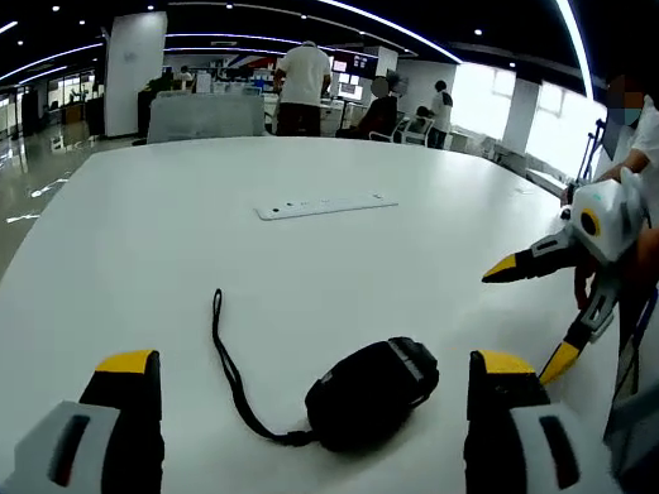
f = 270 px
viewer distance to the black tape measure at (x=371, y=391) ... 12.5 cm
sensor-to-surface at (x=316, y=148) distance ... 84.2 cm
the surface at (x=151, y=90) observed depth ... 242.4 cm
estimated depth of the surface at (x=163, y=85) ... 245.7 cm
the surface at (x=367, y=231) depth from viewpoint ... 40.9 cm
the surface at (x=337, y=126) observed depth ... 358.6 cm
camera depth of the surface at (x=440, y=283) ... 32.4 cm
